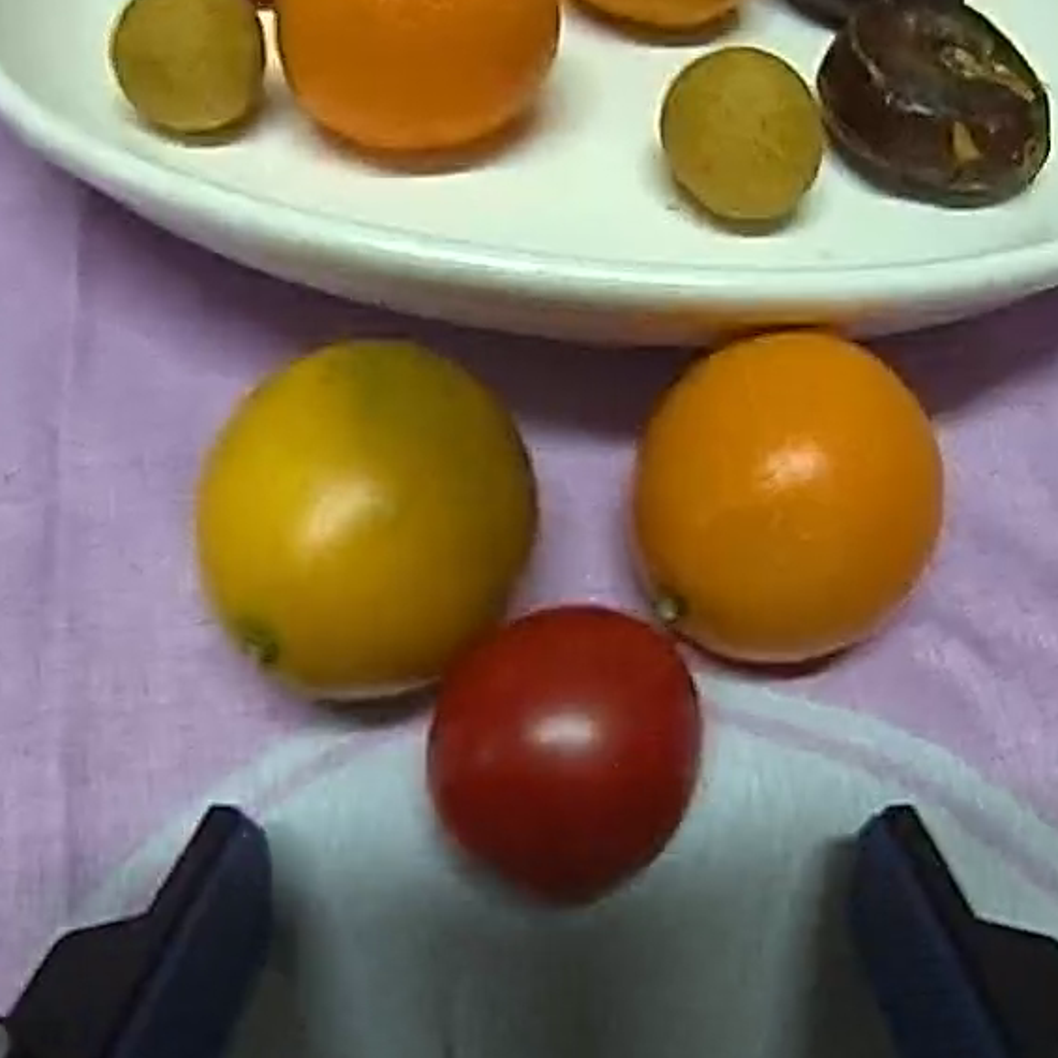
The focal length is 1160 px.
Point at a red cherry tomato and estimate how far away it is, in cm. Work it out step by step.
Pixel: (564, 751)
Edge pixels: (565, 605), (565, 903)
Apparent size = 903 − 605 = 298 px
True size ≈ 3.1 cm
Distance from the camera = focal length × true size ÷ apparent size = 1160 × 3.1 ÷ 298 = 12.1 cm
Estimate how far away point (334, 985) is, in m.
0.116
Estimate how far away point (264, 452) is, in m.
0.115
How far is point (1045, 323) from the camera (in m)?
0.182
